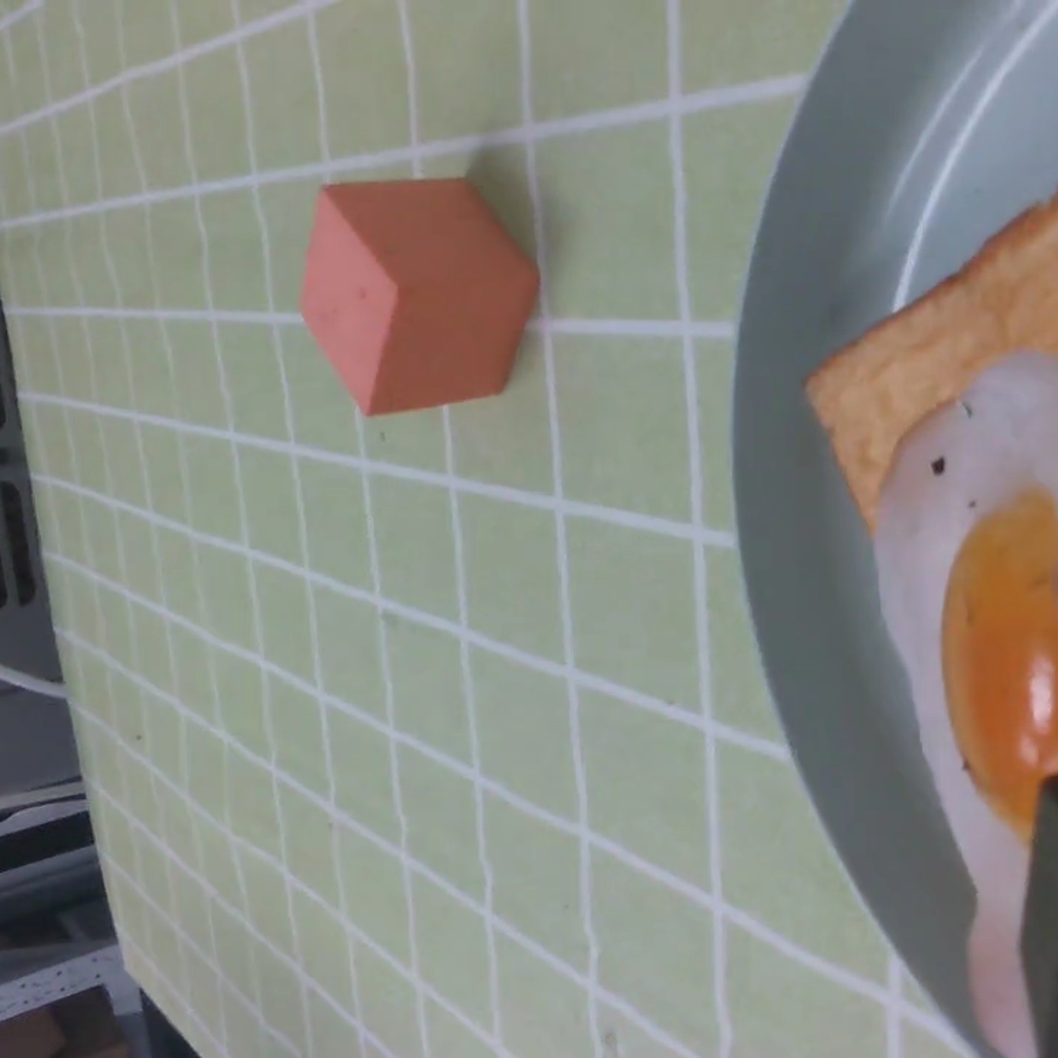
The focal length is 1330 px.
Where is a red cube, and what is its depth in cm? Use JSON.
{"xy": [418, 294], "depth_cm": 27.1}
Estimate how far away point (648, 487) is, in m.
0.271
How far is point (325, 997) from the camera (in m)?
0.480
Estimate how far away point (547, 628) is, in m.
0.312
